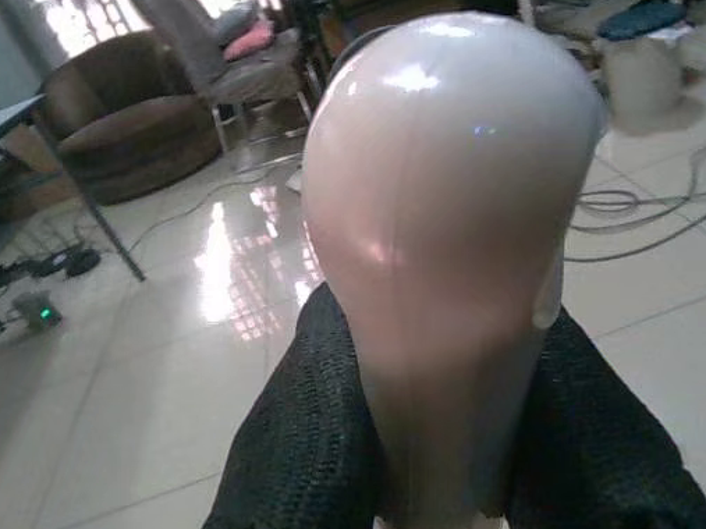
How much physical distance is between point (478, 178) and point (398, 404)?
0.025m

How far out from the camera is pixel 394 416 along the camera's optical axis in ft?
0.198

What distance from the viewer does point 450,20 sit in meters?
0.063

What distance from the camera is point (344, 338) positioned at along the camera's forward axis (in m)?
0.068

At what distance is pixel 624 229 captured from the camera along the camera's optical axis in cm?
115.4

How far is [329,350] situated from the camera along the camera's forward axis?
6.7 cm

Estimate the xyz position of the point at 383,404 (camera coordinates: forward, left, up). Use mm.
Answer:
(60, -3, -15)

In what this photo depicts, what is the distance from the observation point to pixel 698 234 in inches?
41.71

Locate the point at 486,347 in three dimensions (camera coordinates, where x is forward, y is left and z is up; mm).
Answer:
(55, -13, -8)

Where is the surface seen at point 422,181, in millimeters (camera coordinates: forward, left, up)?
(56, -7, 8)

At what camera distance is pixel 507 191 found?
0.183 feet

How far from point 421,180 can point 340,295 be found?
0.046 ft

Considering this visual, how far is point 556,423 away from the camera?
0.206 ft

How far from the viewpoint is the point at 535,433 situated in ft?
0.214
